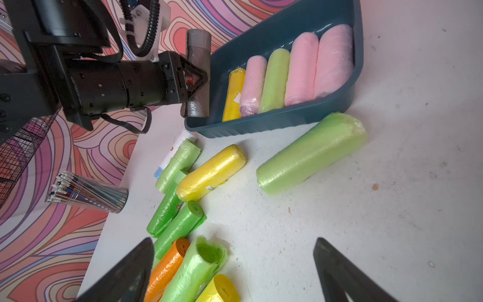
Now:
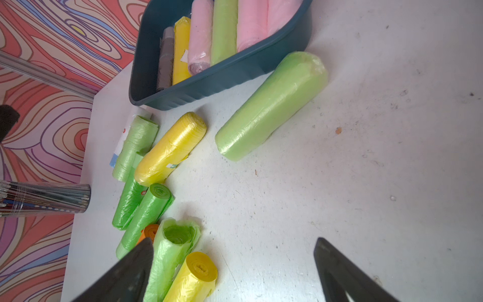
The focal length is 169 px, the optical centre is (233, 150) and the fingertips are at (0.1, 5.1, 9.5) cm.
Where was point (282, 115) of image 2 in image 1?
[321, 163]
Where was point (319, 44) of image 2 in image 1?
[360, 107]
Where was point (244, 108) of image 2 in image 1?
[287, 151]
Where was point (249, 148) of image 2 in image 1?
[286, 186]
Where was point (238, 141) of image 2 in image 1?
[278, 178]
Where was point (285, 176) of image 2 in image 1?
[319, 219]
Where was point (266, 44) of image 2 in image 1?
[313, 104]
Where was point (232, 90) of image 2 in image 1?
[274, 131]
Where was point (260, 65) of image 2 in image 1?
[303, 116]
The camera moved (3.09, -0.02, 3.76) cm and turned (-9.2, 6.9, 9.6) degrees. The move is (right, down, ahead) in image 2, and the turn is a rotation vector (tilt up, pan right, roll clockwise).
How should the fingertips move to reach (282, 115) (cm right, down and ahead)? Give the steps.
Match in image 1: (321, 163)
Lens distortion: small
With the camera's turn undone = (321, 163) rotated by (9.2, -6.9, -9.6) degrees = (296, 123)
Disparity in x = 296 - 282 = 14 px
Pixels from centre = 296 - 233 = 63 px
Depth = (focal length * move right - pixels from centre * move ahead) / disparity = (169 * 3.09 - 63 * 3.76) / 14 = (522.21 - 236.88) / 14 = 285.33 / 14 = 20.4 cm
Right of the camera ≈ 5.9 cm
Down from the camera ≈ -4.0 cm
From the fingertips = (right, down, depth) - fingertips = (5.9, -4.0, 20.4) - (0.1, 5.1, 9.5) = (5.8, -9.1, 10.9) cm
Between the fingers? no
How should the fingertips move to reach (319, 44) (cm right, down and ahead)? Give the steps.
Match in image 1: (360, 107)
Lens distortion: small, but non-square pixels can throw off triangulation
Depth ≈ 22.5 cm
Right of the camera ≈ 11.5 cm
Down from the camera ≈ -13.2 cm
From the fingertips = (right, down, depth) - fingertips = (11.5, -13.2, 22.5) - (0.1, 5.1, 9.5) = (11.4, -18.3, 13.0) cm
Between the fingers? no
